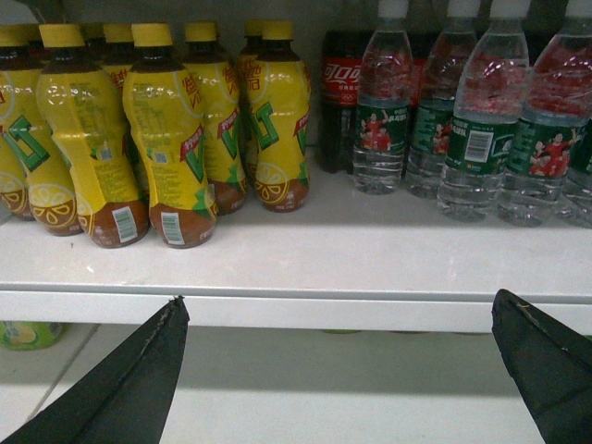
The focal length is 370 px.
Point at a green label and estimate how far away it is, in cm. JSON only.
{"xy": [479, 145], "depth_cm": 37.9}
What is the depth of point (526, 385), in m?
0.089
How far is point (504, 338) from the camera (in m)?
0.096
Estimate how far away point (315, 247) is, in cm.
38.5
